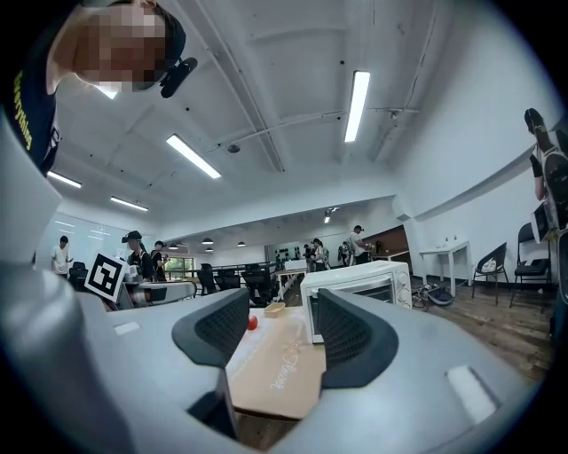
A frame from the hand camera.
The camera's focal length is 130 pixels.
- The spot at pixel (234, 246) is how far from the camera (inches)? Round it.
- Depth: 206 inches.
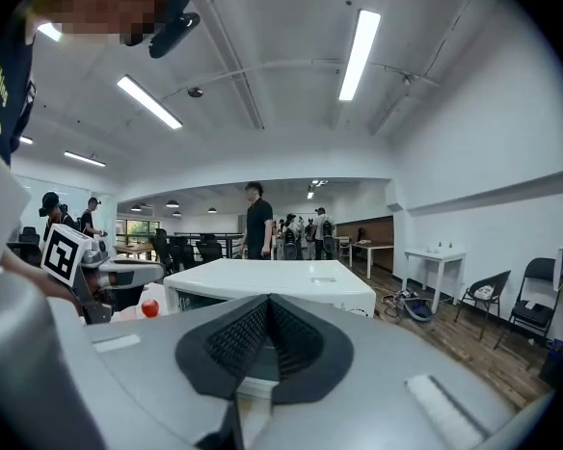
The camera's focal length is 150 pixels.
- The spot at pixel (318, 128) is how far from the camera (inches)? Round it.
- Depth: 110 inches.
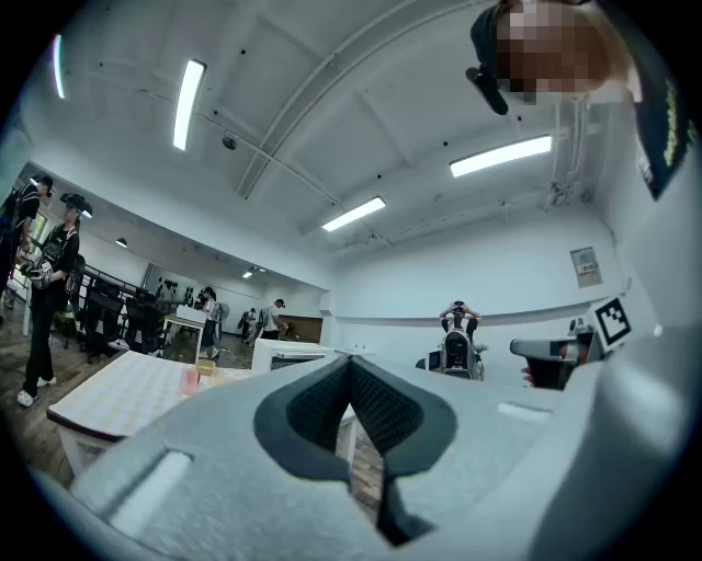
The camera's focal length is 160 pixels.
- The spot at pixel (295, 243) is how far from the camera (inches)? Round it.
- Depth: 150 inches.
